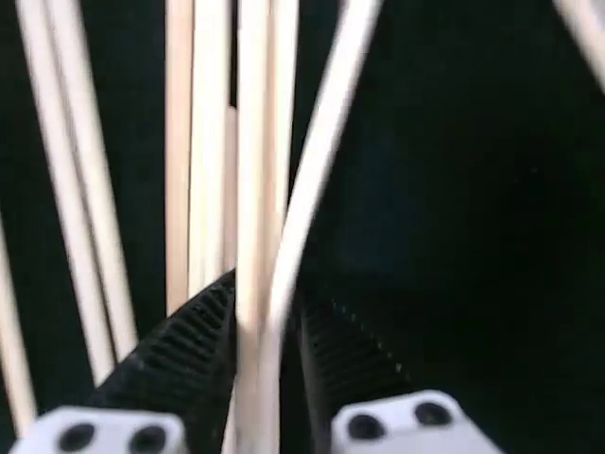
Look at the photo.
So how far is the surface at [532, 76] from the surface at [322, 33]? Answer in a sentence.
=> The vector from the surface at [532, 76] to the surface at [322, 33] has a length of 5.5cm.
So how far is the surface at [582, 399] from the surface at [591, 128]? Answer in a sentence.
=> The vector from the surface at [582, 399] to the surface at [591, 128] has a length of 9.6cm.
So how far is the surface at [389, 179] from the surface at [315, 235]? Answer in a sentence.
=> The vector from the surface at [389, 179] to the surface at [315, 235] has a length of 2.6cm.
Checking: how far is the surface at [389, 179] from my camera right now? Answer in a sentence.
=> In camera coordinates, the surface at [389, 179] has a depth of 11.7cm.
How far away does the surface at [15, 231] sit from the point where this was shot? Answer in a sentence.
=> Relative to the camera, the surface at [15, 231] sits at a depth of 11.7cm.
Which object, the surface at [582, 399] or the surface at [591, 128], has more distance to the camera? Answer in a sentence.
=> When the surface at [582, 399] and the surface at [591, 128] are compared by camera distance, the farther is the surface at [582, 399].
